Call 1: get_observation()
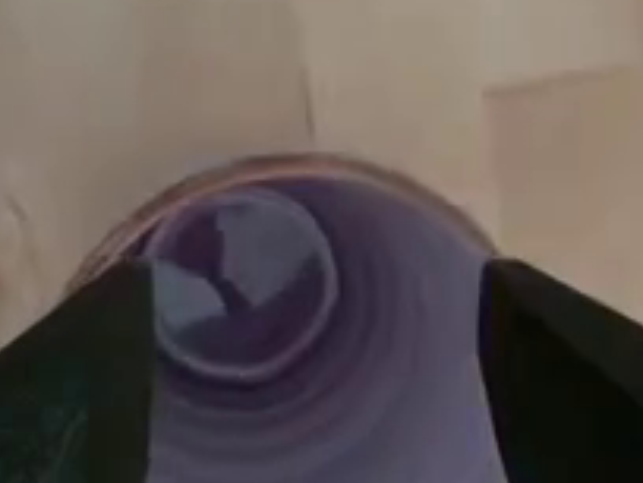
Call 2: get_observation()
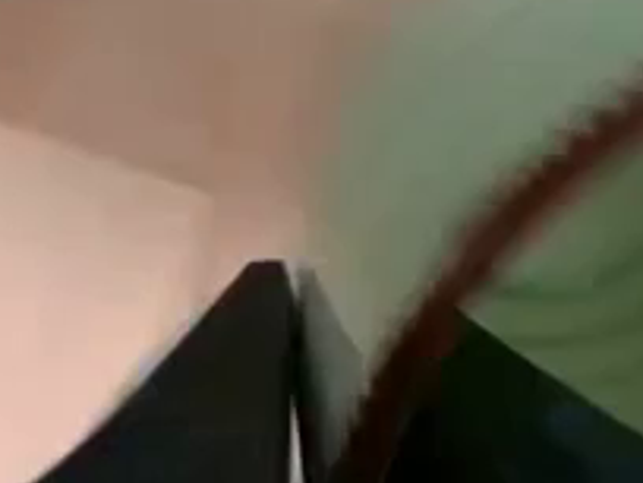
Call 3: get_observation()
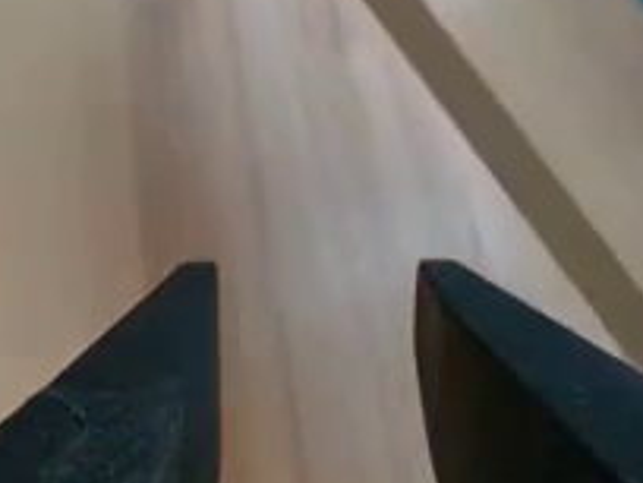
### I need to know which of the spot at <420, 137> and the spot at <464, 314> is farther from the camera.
the spot at <420, 137>

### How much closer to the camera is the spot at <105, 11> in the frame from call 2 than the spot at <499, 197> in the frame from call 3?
0.331 metres

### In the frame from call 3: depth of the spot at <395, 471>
about 0.354 metres

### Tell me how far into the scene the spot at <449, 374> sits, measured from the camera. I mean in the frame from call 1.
about 0.208 metres

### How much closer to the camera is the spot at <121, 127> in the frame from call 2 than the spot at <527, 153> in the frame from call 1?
0.118 metres

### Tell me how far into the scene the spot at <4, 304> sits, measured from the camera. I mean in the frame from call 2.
about 0.168 metres

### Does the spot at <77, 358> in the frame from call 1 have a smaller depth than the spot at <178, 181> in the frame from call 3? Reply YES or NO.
YES

